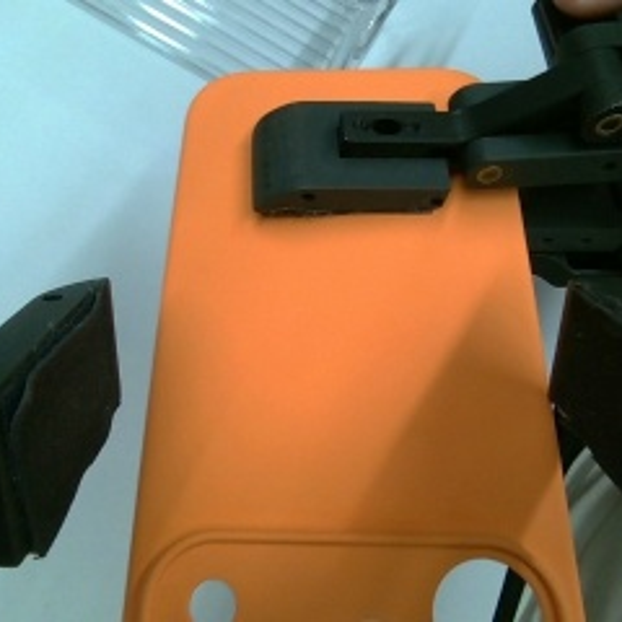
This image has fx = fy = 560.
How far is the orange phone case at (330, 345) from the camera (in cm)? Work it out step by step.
Real span ~ 7.2 cm
Opposite edges: (156, 345), (540, 345)
Apparent span = 540 - 156 = 384 px
Distance = focal length * real span / apparent span = 560 * 7.2 / 384 = 10.5 cm
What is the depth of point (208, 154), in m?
0.123
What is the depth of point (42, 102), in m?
0.230
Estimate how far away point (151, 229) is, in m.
0.222
